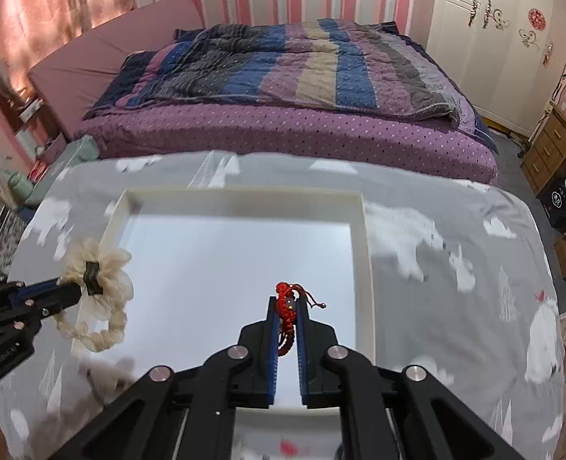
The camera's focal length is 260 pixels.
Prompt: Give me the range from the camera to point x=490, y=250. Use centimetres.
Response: 27.9 centimetres.

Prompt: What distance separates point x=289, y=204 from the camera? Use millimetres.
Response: 311 millimetres.

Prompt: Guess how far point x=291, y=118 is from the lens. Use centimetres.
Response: 90.6 centimetres.

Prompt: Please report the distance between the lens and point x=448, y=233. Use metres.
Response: 0.297 metres.

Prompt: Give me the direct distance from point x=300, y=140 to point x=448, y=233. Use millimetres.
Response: 737 millimetres.

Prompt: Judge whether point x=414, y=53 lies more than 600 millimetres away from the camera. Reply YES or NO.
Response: YES.

